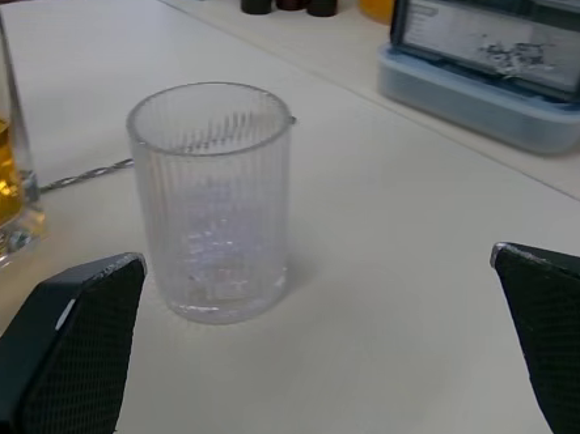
Prompt: What's the z-distance of the point at (x=178, y=215) from the camera, in inches? No need to be exact.
Response: 8 inches

Prompt: Is the point at (x=303, y=303) further away from the camera than the point at (x=466, y=51)? (Y/N)
Response: N

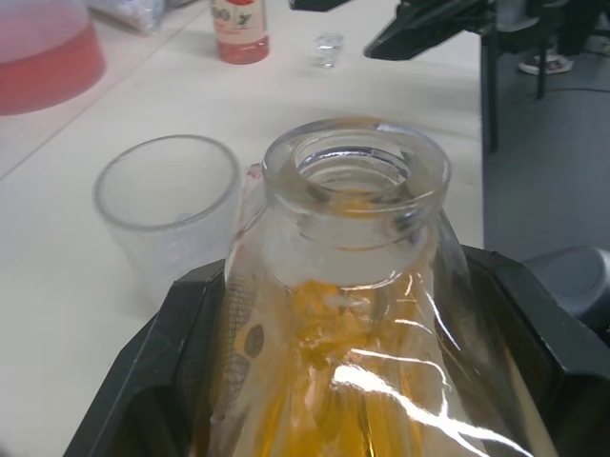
Prompt: What's the z-distance of the point at (x=431, y=13) from the camera, in inches? No need to be exact.
Response: 8 inches

Prompt: Is the point at (x=109, y=19) further away from the camera than the point at (x=153, y=78)? (Y/N)
Response: Y

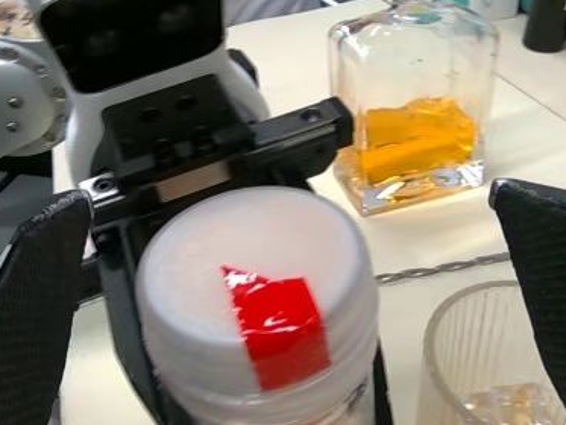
Prompt: What's the z-distance of the point at (x=348, y=50) from the camera, in inches? No need to be exact.
Response: 14 inches

Prompt: Is the point at (x=524, y=154) further away from the camera than the point at (x=431, y=277)? (Y/N)
Response: Y

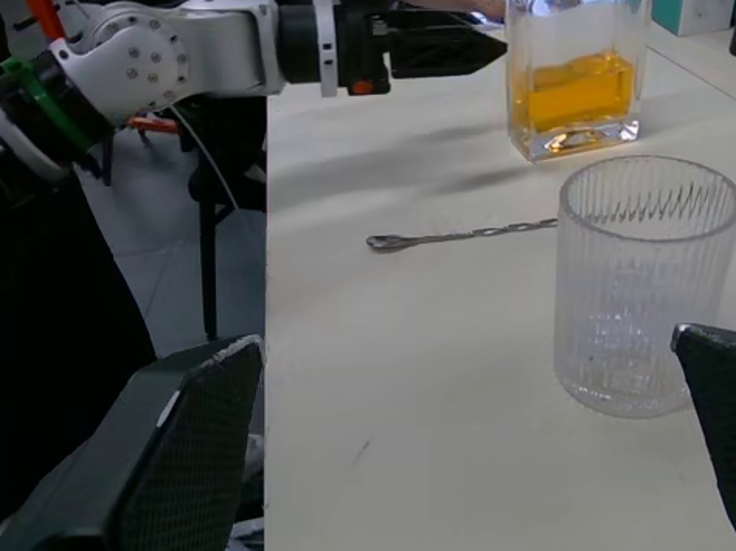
Prompt: What's the z-distance of the point at (x=538, y=149) from the camera, in inches? No need to be exact.
Response: 17 inches

Prompt: Is the point at (x=387, y=286) further away from the camera than the point at (x=691, y=16)? (Y/N)
Response: N

